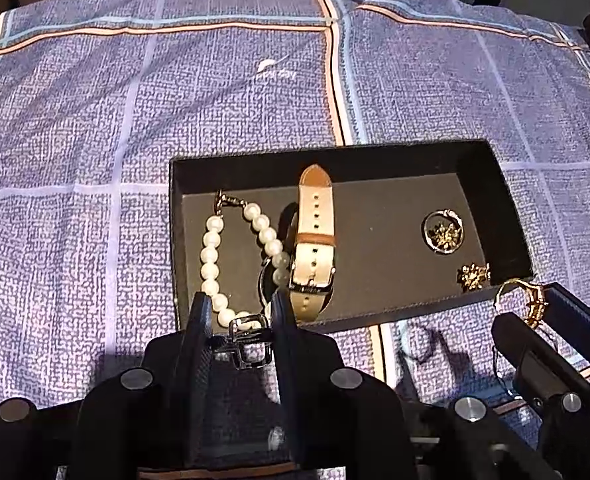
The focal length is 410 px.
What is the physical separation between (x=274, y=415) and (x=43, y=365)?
0.423ft

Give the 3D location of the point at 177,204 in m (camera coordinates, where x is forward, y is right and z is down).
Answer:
(0.215, -0.064, -0.019)

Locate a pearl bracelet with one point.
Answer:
(209, 253)

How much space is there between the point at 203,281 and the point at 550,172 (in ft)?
0.934

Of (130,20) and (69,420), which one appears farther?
(130,20)

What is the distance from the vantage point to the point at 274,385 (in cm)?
20.8

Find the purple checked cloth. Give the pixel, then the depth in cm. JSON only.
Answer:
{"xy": [59, 162], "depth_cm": 23.2}

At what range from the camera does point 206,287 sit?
0.710 ft

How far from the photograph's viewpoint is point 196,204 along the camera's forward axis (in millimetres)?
239

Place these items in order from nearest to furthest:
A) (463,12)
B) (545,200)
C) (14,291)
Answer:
(14,291) < (545,200) < (463,12)

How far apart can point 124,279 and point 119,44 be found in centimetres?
19.5

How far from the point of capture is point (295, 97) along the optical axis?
27.6cm

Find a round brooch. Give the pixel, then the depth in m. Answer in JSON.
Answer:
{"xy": [443, 230], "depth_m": 0.257}

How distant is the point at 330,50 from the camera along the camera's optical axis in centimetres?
28.8

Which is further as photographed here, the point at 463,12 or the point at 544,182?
the point at 463,12

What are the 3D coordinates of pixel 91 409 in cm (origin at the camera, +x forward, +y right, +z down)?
(6.4, -3.6, 3.3)

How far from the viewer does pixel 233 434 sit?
0.194 metres

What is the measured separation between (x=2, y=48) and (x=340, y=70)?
0.299 m

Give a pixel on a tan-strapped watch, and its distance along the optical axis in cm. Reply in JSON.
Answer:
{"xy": [313, 241], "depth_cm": 17.9}

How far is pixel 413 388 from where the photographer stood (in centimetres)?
21.8

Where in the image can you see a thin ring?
(535, 304)

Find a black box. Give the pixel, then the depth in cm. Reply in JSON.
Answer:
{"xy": [329, 157], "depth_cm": 22.6}

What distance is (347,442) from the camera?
0.068m
